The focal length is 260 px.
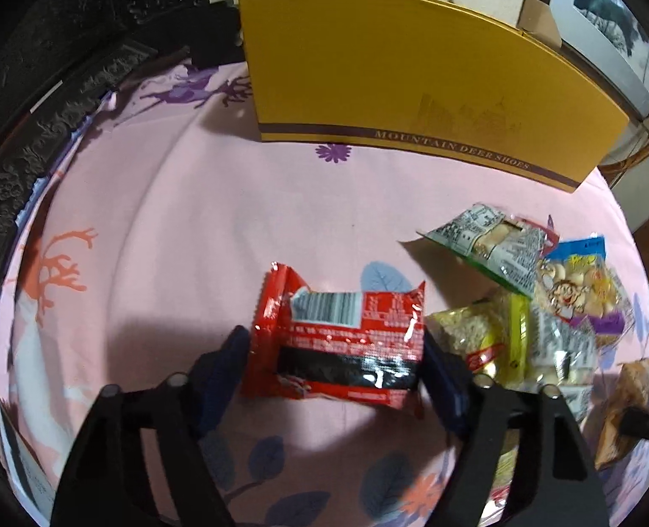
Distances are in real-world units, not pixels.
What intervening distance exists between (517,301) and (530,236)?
0.05 m

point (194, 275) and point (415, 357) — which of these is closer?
point (415, 357)

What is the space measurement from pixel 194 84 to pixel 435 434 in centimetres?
43.3

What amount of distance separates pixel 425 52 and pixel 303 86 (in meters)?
0.08

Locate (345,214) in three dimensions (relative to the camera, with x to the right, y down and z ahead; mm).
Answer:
(13, -30, 157)

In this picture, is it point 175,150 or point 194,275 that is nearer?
point 194,275

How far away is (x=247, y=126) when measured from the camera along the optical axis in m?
0.20

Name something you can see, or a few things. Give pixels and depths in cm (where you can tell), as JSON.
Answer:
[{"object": "yellow shoe box", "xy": [414, 76], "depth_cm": 12.6}, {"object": "pink flowered tablecloth", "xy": [181, 244], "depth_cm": 14.6}, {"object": "red snack packet", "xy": [342, 342], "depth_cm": 9.8}, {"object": "brown snack bar", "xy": [626, 409]}]

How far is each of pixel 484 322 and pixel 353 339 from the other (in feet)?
0.21

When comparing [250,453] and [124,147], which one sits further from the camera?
[124,147]

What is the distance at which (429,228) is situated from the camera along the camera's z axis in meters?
0.15

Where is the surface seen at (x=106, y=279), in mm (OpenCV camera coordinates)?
(-150, 12, 132)

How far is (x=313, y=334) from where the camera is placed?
0.331 ft

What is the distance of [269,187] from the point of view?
16.6 cm

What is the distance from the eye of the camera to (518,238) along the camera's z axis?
11.6cm

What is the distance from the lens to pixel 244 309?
12.9 centimetres

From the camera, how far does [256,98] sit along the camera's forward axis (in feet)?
0.50

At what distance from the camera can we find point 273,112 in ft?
0.54
